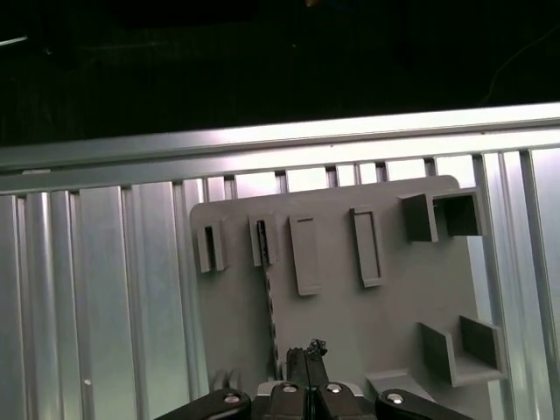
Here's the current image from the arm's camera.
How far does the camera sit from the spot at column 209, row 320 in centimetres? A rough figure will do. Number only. 25
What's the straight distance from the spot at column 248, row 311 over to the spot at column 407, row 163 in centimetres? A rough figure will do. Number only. 17
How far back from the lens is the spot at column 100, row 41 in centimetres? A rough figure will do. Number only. 104
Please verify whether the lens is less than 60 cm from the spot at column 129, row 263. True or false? true
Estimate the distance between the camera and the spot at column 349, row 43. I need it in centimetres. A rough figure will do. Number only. 108
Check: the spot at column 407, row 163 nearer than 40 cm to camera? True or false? true
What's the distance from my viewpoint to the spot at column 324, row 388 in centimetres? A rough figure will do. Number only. 12
